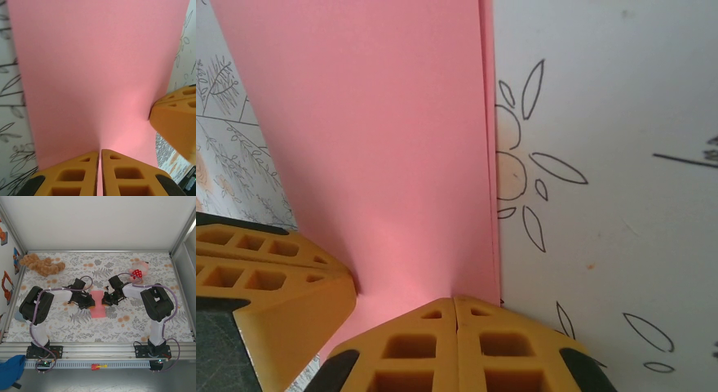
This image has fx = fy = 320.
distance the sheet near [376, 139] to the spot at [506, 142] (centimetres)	3.7
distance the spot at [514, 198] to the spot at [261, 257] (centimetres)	9.8
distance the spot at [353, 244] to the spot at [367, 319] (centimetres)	3.8
